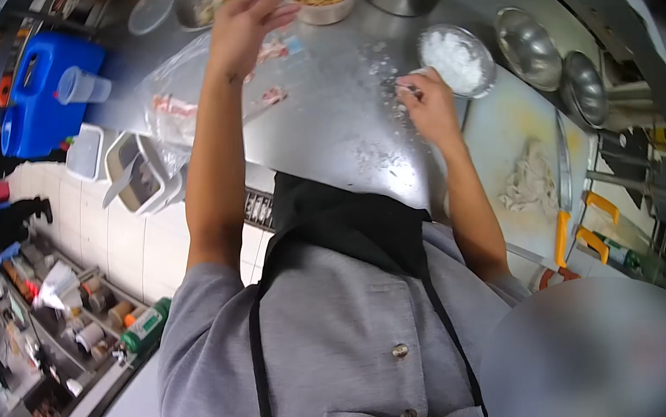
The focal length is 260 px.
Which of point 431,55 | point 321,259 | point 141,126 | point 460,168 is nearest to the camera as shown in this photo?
point 321,259

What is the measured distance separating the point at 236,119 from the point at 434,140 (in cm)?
26.6

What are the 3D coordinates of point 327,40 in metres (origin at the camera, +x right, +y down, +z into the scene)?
(-0.008, -0.320, 0.426)

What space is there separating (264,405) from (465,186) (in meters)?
0.357

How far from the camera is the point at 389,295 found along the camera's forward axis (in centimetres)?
20.9

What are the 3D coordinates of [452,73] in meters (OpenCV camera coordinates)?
(0.232, -0.265, 0.422)

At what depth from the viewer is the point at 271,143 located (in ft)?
1.567

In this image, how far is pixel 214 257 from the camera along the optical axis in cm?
29.5

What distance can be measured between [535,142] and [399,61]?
12.98 inches

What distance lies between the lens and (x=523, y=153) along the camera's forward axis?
0.429 meters

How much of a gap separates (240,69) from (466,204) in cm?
35.0

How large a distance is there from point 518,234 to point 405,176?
0.286m

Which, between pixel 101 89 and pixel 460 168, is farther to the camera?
pixel 101 89

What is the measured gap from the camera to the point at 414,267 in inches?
9.47

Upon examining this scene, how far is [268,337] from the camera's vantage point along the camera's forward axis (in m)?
0.186

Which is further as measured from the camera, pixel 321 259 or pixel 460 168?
pixel 460 168

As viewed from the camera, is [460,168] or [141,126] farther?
[141,126]

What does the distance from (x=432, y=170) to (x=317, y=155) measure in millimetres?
217

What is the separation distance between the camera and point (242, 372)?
6.56 inches

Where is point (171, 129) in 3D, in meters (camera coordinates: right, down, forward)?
(-0.327, -0.170, 0.448)

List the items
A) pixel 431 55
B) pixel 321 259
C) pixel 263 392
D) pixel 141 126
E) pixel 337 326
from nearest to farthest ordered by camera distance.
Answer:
pixel 263 392 → pixel 337 326 → pixel 321 259 → pixel 431 55 → pixel 141 126

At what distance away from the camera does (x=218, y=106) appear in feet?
0.867

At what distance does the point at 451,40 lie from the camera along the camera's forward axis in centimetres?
38.4
